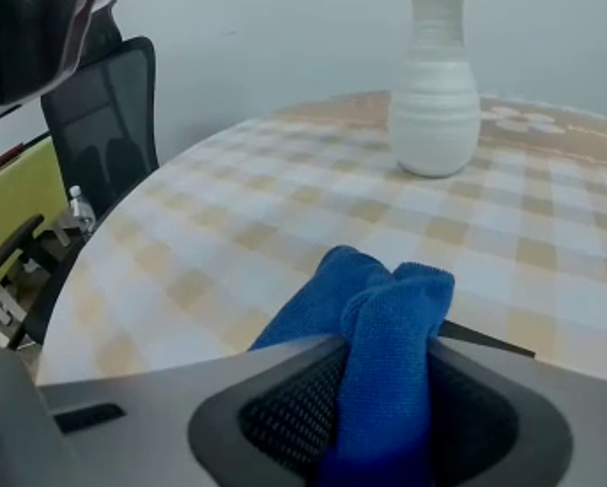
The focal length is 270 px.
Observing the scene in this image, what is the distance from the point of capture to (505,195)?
0.204 m

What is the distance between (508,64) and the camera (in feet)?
2.547

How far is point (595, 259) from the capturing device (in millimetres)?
122

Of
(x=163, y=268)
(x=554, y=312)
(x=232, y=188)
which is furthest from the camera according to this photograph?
(x=232, y=188)

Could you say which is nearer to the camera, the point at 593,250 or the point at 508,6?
the point at 593,250

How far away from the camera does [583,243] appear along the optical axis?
0.444 ft

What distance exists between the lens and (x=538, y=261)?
0.141 meters

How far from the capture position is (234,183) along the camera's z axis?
1.092 feet

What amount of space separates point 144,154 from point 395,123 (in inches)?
34.11

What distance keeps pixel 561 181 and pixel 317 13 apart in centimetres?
110.7

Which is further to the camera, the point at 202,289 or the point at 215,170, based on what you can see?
the point at 215,170

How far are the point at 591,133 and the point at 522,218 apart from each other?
36.6 cm

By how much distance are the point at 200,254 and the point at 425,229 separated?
0.622ft

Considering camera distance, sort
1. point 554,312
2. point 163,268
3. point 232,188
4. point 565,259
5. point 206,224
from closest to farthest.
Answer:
point 554,312 → point 565,259 → point 163,268 → point 206,224 → point 232,188

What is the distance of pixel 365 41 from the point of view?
0.891m

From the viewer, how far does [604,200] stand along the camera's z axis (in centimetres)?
15.6

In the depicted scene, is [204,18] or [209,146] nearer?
[209,146]

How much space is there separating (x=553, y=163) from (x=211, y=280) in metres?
0.389

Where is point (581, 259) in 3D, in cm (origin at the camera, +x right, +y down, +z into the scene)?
(19.7, 1.8, 12.7)

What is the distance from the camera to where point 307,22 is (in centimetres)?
89.1

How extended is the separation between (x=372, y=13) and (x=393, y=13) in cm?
8.6

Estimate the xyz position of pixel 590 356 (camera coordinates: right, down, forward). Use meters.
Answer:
(0.145, 0.069, 0.086)

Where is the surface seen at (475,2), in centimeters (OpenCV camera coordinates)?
(61.7, -98.1, 67.0)
